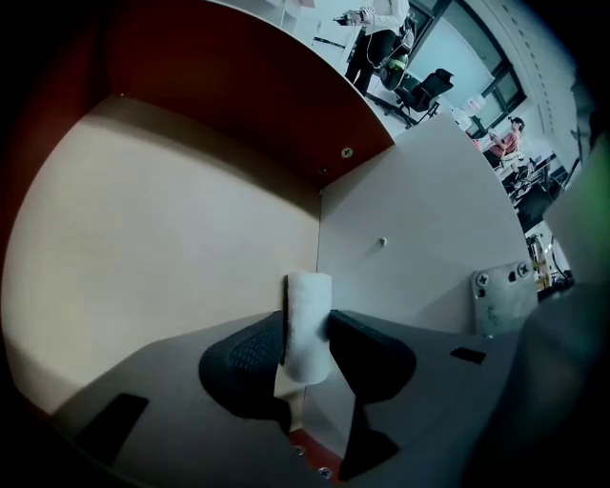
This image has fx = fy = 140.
Along the camera's viewing axis, the surface at column 372, row 146 is 12.4 centimetres out.
Along the camera's viewing axis, the surface at column 226, row 287 is 9.6 centimetres out.
Along the camera's viewing axis, the surface at column 222, row 231 is 10.3 centimetres out.
